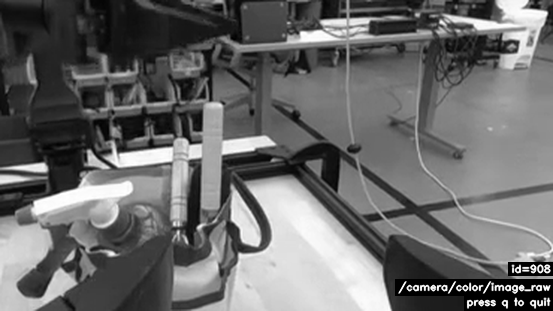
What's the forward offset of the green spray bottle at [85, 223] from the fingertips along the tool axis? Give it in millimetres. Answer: 277
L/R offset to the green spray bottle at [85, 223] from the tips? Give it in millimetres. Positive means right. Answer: -134
